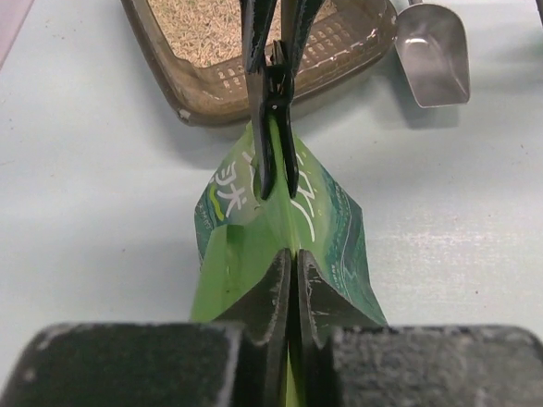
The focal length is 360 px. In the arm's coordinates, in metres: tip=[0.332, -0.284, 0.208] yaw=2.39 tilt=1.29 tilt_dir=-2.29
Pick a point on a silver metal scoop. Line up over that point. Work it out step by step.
Silver metal scoop: pixel (430, 41)
Spot straight below the gripper: (318, 307)
Gap right in the picture ≈ 0.143 m
Gap up in the picture ≈ 0.307 m
Picture right, in the arm's axes = (cos(yaw), sin(yaw)) = (cos(2.39), sin(2.39)) = (-0.731, 0.683)
Picture up, in the arm's axes = (-sin(yaw), cos(yaw)) = (-0.683, -0.731)
Move = gap right × picture right + gap up × picture up = 0.143 × (-0.731, 0.683) + 0.307 × (-0.683, -0.731) = (-0.314, -0.127) m
Target = tip + move = (0.332, -0.284) + (-0.314, -0.127) = (0.018, -0.411) m
Length of the move = √((-0.314)² + (-0.127)²) = 0.339 m
Already lined up (within 0.02 m)? 0.339 ≥ 0.02, so no
